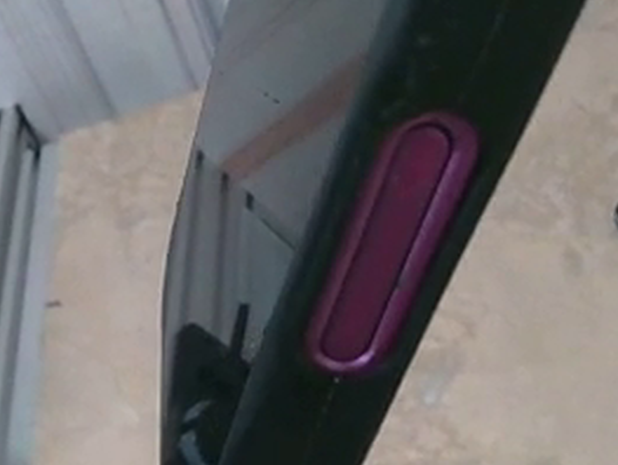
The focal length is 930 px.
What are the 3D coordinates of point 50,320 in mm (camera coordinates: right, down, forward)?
(-159, 54, 553)

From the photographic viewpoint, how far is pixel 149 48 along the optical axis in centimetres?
75.1

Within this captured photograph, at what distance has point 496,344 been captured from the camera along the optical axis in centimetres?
45.5

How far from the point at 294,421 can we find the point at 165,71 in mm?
715

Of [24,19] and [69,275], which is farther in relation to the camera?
[24,19]

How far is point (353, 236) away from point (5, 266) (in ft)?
1.92

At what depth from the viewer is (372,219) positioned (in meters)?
0.07

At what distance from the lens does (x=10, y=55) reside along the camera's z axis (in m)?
0.74

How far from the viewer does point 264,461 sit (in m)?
0.08

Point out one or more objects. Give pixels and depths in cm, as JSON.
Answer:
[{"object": "purple side button", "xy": [393, 243], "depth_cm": 6.7}, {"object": "case", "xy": [412, 118], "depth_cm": 6.3}]

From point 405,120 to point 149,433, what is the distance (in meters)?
0.43

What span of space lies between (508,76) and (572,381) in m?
0.39

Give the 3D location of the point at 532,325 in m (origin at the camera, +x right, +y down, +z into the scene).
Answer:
(0.107, 0.046, 0.459)

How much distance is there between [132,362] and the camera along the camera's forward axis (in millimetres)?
509

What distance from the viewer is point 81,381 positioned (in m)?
0.51

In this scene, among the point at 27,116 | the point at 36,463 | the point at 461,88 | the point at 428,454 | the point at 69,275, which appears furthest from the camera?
the point at 27,116

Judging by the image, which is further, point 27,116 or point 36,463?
point 27,116

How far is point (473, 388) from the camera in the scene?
0.44 metres
